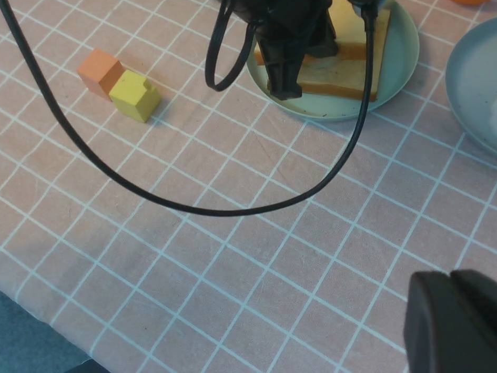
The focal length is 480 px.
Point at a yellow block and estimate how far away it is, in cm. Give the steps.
Location: (133, 94)
Opposite edges: (116, 83), (154, 109)
Apparent span = sqrt((154 - 116)^2 + (109 - 83)^2) = 46 px
Physical span: about 4.8 cm
Depth = focal length * physical span / apparent span = 480 * 4.8 / 46 = 50.1 cm
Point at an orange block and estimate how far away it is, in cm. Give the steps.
Location: (100, 70)
Opposite edges: (91, 91), (109, 54)
Apparent span = sqrt((109 - 91)^2 + (91 - 54)^2) = 41 px
Physical span: about 4.8 cm
Depth = focal length * physical span / apparent span = 480 * 4.8 / 41 = 56.2 cm
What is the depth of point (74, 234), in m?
0.48
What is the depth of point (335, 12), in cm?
51.0
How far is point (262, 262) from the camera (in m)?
0.45
